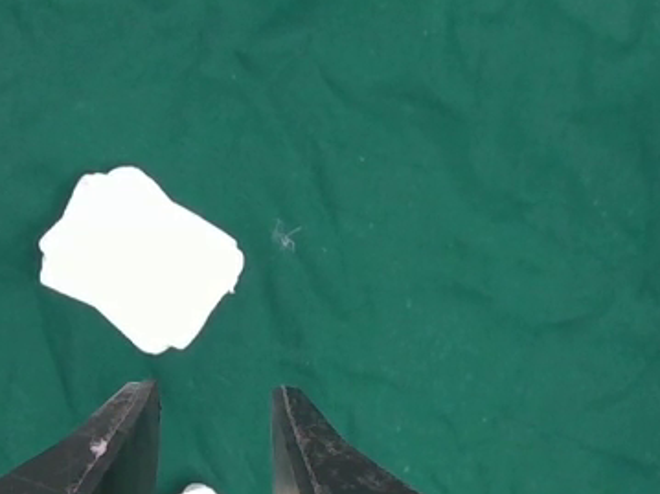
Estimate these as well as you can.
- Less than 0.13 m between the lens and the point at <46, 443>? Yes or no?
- No.
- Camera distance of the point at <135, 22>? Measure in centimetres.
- 27.0 cm.
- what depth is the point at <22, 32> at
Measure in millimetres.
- 256 mm.
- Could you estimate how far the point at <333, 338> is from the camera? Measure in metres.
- 0.312 m.
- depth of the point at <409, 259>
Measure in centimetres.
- 32.1 cm.
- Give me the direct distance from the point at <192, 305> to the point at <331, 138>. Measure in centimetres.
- 8.9 cm.
